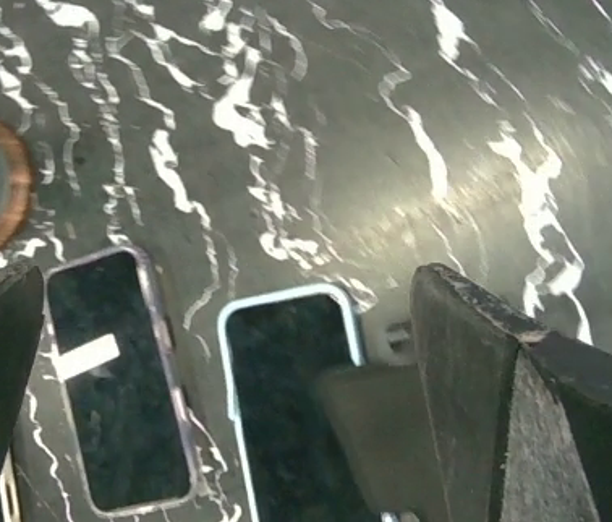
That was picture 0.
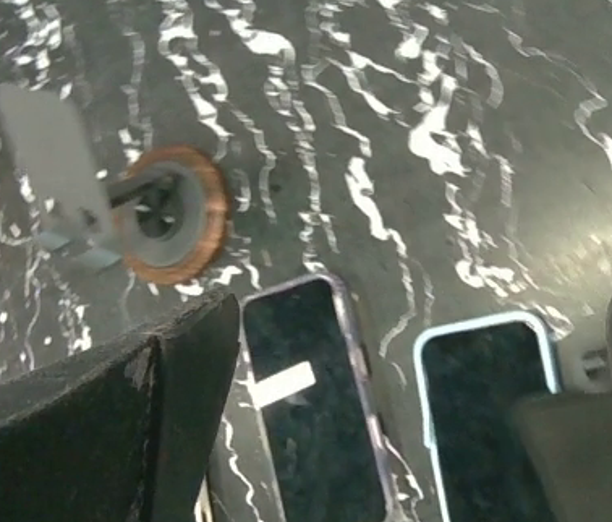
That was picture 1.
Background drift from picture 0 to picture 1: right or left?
right

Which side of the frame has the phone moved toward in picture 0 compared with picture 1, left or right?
left

